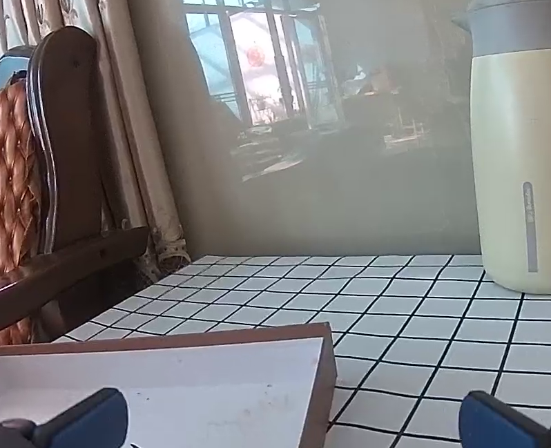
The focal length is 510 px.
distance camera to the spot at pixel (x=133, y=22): 77.0 cm
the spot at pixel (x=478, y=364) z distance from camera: 33.5 cm
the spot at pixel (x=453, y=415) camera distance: 28.7 cm
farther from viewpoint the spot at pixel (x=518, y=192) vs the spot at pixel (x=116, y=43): The spot at pixel (x=116, y=43)
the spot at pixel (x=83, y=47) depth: 72.8 cm
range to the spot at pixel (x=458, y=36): 52.0 cm
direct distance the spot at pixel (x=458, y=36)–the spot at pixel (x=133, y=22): 51.1 cm
